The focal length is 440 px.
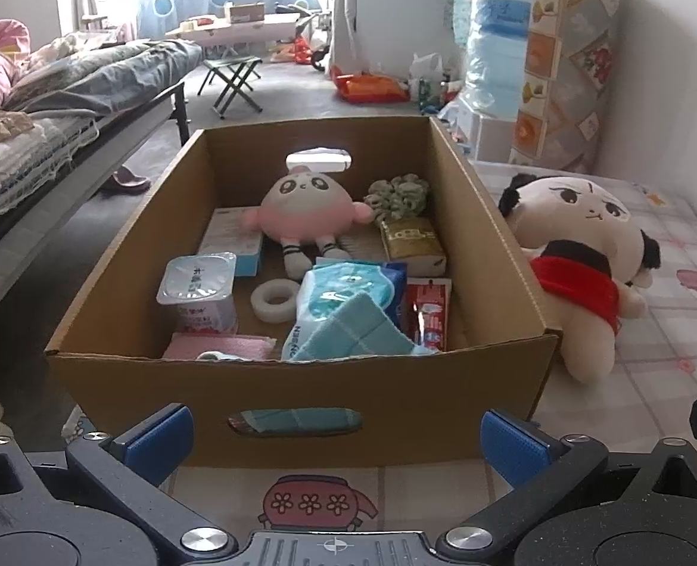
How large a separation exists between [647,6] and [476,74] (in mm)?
527

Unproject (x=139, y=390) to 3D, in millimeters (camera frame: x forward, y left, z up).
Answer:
(217, 112, -57)

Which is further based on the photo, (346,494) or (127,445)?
(346,494)

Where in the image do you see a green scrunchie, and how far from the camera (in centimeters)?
(398, 198), 47.8 centimeters

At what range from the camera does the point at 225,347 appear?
0.328 metres

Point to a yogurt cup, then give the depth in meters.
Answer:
(202, 294), 0.326 meters

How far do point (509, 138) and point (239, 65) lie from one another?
1.707m

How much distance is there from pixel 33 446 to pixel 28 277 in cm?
61.7

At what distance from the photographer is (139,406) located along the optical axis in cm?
22.6

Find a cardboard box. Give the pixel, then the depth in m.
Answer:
(371, 407), 0.227 m

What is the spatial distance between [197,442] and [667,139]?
86.0 centimetres

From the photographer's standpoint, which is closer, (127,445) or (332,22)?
(127,445)

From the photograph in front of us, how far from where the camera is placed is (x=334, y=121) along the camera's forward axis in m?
0.491

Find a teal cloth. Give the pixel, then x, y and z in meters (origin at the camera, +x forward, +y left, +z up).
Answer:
[357,329], at (0.287, -0.006, -0.030)

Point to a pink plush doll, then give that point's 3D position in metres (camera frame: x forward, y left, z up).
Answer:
(303, 210), at (0.428, 0.043, 0.071)

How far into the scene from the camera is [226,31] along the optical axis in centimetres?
216.7

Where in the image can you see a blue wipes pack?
(342, 300)

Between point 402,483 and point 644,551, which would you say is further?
point 402,483

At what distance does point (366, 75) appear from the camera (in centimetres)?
235.8

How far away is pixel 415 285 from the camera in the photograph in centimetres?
40.0

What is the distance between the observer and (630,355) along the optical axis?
1.091ft

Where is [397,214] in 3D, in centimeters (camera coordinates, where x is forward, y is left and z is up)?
(47.4, -5.2, 7.4)

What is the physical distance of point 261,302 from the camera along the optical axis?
0.384m
